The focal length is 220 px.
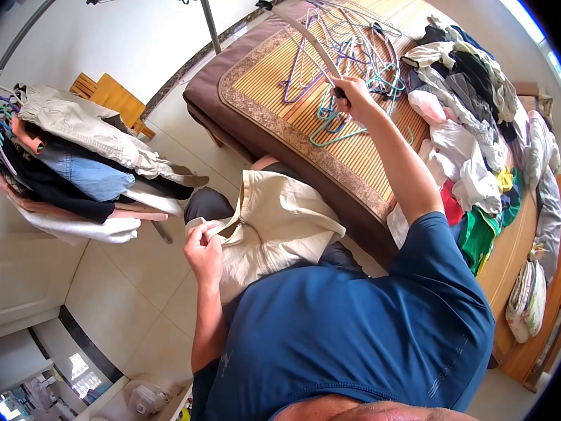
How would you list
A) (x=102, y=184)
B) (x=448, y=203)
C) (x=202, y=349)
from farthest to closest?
(x=448, y=203) → (x=202, y=349) → (x=102, y=184)

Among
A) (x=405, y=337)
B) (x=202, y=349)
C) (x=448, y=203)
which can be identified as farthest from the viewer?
(x=448, y=203)

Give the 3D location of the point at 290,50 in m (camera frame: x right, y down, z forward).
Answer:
(0.037, -0.465, 0.503)

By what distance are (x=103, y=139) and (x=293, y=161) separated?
0.437 metres

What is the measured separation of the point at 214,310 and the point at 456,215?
0.610 meters

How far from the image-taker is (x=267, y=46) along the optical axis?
0.505 meters

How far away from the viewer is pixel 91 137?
249 mm

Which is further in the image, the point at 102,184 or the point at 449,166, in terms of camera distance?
the point at 449,166

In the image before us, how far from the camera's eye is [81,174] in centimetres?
25.7

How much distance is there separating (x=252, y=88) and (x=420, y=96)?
0.458 metres

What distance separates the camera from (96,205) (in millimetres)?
324

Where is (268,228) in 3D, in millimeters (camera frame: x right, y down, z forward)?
(-30, 45, 528)

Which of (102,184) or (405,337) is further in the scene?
(102,184)

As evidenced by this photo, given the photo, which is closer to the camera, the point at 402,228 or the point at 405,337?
the point at 405,337

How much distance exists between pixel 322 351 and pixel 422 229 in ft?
0.829

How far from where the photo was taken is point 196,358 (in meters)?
0.341

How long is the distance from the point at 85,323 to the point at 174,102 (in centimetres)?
153.4

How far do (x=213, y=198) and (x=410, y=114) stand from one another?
62.0 centimetres

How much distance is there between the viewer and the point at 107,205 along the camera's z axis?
34.3cm

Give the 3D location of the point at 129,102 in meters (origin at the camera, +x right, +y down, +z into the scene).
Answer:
(-0.677, -0.498, 0.711)

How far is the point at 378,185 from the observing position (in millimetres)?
490

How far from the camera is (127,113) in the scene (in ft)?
2.436

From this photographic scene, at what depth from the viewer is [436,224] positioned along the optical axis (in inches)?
11.14
